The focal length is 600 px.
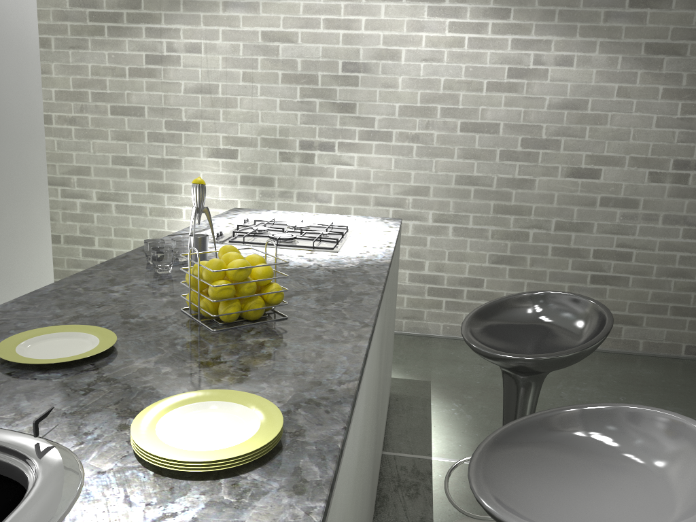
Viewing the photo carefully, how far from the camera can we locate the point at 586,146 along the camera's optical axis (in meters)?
3.89

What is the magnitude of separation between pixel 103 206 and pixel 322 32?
79.1 inches

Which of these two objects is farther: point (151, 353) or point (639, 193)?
point (639, 193)

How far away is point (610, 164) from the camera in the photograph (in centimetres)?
390

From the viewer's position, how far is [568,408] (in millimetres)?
1302

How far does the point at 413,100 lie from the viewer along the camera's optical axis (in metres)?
3.96

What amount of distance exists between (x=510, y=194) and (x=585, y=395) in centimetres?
137

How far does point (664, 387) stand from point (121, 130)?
393 cm

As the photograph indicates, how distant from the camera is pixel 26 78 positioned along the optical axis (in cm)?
300

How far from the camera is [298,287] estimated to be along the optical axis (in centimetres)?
173

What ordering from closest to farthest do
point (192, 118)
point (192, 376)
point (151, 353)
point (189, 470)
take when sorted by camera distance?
point (189, 470), point (192, 376), point (151, 353), point (192, 118)

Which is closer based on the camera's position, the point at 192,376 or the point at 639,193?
the point at 192,376

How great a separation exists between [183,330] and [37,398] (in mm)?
383

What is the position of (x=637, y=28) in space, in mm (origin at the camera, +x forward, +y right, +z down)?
(3708, 1779, -1432)

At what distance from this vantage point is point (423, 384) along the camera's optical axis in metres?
3.48

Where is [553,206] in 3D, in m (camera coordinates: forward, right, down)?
(4.00, 1.36, -0.36)

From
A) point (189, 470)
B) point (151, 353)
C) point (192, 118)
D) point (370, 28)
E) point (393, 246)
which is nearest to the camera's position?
point (189, 470)

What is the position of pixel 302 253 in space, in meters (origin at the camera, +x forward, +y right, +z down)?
(2.19, -0.16, -0.03)

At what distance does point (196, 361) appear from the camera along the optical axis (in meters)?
1.17

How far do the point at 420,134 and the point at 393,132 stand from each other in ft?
0.59

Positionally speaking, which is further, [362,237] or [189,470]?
[362,237]

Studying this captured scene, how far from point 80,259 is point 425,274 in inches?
101

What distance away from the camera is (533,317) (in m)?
2.05
